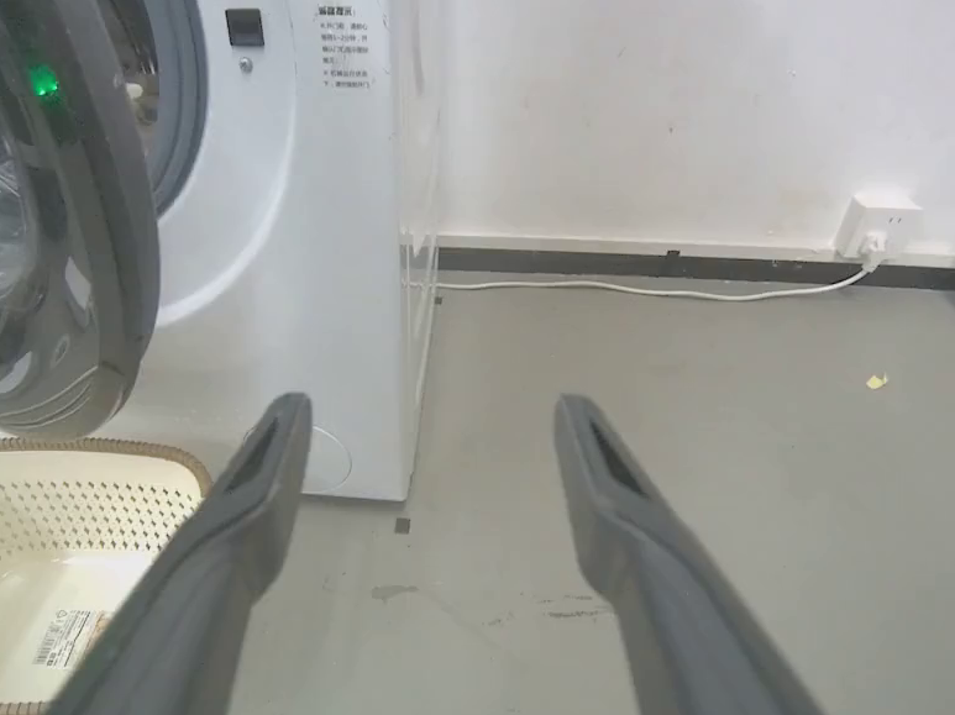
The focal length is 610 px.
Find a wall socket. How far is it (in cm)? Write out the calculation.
Location: (880, 211)
Opposite edges: (840, 225), (922, 225)
Size in the image = 922 - 840 = 82 px
Actual size ≈ 12.1 cm
Depth = focal length × actual size / size in the image = 610 × 12.1 / 82 = 90.0 cm
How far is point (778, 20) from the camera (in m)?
0.796
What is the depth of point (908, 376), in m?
0.847
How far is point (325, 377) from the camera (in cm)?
55.1
